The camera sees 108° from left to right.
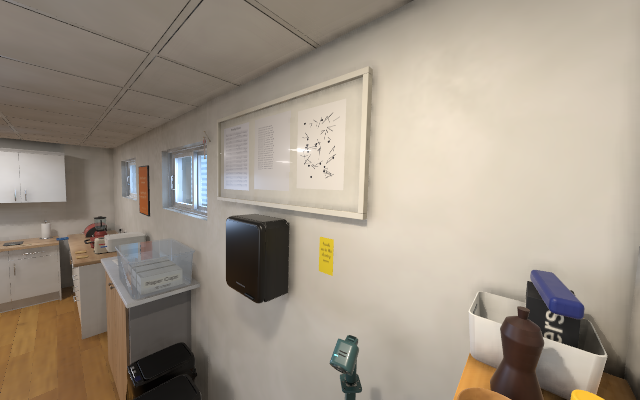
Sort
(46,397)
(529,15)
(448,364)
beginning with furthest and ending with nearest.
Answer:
(46,397), (448,364), (529,15)

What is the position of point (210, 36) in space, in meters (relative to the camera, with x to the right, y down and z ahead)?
(-0.427, -0.638, 0.913)

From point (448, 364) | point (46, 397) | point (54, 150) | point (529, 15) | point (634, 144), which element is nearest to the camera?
point (634, 144)

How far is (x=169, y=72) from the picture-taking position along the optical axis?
4.021ft

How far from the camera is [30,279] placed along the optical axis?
11.007 feet

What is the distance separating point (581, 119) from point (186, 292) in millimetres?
2404

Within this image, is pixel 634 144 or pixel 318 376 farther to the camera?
pixel 318 376

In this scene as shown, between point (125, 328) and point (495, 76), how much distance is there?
2490 mm

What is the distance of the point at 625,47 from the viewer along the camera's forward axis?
0.451m

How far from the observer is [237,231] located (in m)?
1.098

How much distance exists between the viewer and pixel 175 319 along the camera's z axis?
190.1 cm

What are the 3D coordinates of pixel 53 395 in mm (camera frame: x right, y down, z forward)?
(-2303, 1689, 2022)

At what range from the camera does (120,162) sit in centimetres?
389.2

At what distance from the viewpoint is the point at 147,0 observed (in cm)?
73.8

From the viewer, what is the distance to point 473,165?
62.1 cm

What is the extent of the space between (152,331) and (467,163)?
231.5 cm

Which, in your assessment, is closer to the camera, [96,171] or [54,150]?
[54,150]

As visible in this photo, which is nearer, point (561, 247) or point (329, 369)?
point (561, 247)

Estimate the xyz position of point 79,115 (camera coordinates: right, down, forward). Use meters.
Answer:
(-2.172, -0.763, 2.113)

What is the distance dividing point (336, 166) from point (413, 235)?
0.375 m

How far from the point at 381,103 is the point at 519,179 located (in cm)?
44.8

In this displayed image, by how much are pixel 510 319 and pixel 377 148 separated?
1.874 feet

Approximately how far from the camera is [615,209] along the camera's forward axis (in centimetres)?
46.5
